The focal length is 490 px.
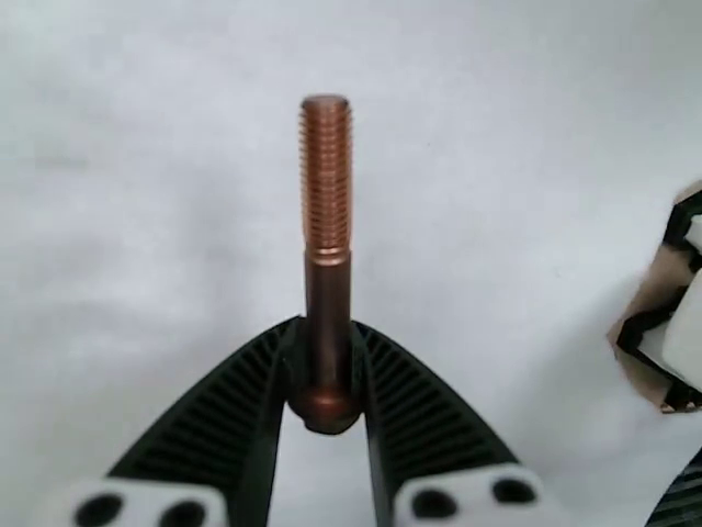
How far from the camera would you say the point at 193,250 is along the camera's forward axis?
0.509 feet

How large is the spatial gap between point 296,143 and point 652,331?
170 mm

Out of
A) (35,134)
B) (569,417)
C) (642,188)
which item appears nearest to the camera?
(35,134)

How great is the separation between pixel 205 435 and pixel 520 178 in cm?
13.6

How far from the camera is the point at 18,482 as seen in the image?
171 millimetres

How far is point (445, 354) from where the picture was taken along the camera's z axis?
202 mm

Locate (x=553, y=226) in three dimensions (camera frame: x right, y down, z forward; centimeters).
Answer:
(7.7, -1.4, 18.9)

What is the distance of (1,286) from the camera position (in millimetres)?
144

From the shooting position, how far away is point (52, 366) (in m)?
0.157

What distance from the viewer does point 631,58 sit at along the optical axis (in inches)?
6.64

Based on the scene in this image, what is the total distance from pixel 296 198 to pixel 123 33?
0.064 metres

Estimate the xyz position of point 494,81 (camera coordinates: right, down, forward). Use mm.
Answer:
(46, -58, 159)

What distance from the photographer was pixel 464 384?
0.212 metres

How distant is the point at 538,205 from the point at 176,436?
147 mm

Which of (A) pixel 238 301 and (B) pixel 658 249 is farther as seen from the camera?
(B) pixel 658 249

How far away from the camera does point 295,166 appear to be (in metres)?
0.153

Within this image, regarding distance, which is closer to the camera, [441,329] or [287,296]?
[287,296]

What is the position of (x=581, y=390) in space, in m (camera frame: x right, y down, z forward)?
(0.108, 0.060, 0.234)

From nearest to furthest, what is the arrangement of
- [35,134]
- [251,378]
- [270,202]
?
[251,378], [35,134], [270,202]

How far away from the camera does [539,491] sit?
7.6cm

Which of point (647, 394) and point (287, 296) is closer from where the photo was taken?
point (287, 296)

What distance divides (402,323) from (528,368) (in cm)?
6.9

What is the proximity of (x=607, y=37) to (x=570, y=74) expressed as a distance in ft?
0.053
